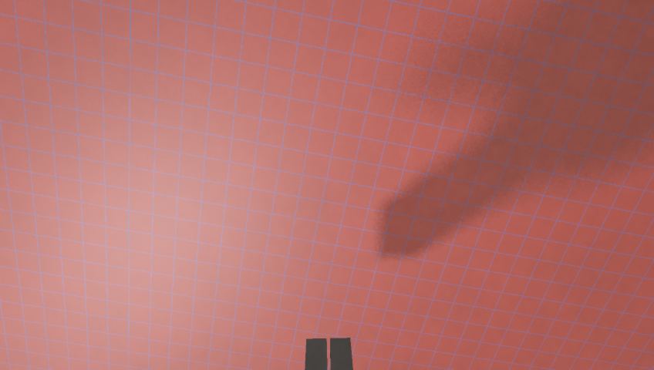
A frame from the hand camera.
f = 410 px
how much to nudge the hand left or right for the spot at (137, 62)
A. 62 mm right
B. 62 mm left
B
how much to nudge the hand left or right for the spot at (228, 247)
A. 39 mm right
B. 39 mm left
B
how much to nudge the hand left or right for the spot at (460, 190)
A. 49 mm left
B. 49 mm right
B
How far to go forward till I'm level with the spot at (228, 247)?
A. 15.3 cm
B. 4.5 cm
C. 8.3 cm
B
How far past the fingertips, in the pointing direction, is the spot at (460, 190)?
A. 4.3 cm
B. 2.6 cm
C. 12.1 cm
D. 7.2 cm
A
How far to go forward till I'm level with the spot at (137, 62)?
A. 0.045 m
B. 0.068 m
A
